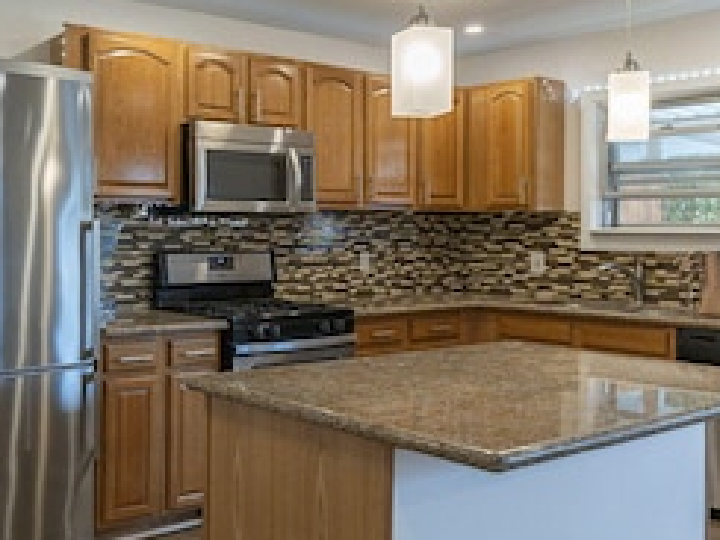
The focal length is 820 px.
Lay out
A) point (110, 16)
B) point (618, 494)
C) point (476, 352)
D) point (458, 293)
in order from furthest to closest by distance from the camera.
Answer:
point (458, 293)
point (110, 16)
point (476, 352)
point (618, 494)

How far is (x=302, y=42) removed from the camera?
493cm

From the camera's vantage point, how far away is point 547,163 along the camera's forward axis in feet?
17.2

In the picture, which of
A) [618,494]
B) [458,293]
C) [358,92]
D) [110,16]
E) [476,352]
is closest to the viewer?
[618,494]

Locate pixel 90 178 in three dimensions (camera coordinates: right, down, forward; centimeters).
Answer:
(-112, -38, 322)

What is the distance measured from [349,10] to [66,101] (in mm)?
1890

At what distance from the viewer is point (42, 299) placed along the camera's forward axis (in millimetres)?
3061

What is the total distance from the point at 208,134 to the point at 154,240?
668 millimetres

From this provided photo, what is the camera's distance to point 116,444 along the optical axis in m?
3.40

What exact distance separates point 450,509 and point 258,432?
47 centimetres

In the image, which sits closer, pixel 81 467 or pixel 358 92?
pixel 81 467

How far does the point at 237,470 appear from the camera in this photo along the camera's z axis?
2.11 meters

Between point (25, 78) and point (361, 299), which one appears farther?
point (361, 299)

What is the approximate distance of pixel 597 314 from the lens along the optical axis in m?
4.58

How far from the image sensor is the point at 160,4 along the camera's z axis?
4.10m

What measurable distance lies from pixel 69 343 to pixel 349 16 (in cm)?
249

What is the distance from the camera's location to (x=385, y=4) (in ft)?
14.4

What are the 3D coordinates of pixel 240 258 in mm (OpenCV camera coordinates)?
(-689, -67, 4540)

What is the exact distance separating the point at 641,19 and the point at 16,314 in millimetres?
3805

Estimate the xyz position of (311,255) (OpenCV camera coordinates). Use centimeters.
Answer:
(-33, -9, 503)

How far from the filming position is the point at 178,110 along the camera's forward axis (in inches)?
151

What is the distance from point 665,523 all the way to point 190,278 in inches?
96.4

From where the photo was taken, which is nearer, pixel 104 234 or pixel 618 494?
pixel 618 494
